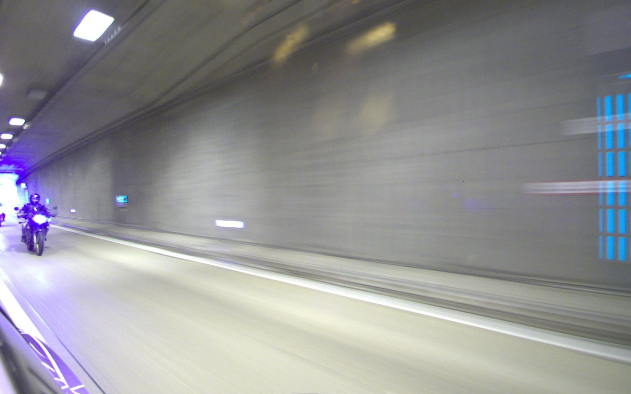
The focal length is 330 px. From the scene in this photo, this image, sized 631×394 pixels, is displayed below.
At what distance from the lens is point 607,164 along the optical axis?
4.28 m

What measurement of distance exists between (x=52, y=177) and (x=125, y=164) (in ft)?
62.8

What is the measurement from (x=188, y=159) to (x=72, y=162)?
16.9 m

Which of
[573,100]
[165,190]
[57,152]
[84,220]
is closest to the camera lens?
[573,100]

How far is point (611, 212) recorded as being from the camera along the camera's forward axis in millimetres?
4245

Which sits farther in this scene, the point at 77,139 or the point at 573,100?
the point at 77,139

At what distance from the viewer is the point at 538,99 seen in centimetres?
476

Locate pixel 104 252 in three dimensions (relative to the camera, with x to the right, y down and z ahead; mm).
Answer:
(-6190, 1672, 9853)

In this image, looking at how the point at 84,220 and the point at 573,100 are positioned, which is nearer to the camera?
the point at 573,100

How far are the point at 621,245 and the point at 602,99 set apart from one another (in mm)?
1858

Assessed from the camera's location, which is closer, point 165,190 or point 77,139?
point 165,190

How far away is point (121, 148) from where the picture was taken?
16.0m

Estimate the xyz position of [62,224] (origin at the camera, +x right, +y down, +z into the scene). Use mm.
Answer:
(-16657, 1838, 22038)

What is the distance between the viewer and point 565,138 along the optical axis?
4.57 metres

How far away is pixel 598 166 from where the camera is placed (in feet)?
14.2

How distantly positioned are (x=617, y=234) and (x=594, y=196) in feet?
1.71

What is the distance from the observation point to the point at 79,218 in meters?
22.3

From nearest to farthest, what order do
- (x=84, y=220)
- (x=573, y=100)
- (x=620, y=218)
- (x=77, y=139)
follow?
(x=620, y=218) → (x=573, y=100) → (x=77, y=139) → (x=84, y=220)

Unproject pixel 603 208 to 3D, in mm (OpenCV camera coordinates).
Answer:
(3855, 166, 4309)

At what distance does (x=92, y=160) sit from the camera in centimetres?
1954

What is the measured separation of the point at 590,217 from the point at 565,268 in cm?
74

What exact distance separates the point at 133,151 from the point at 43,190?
25458 mm

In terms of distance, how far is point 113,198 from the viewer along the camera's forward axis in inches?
674
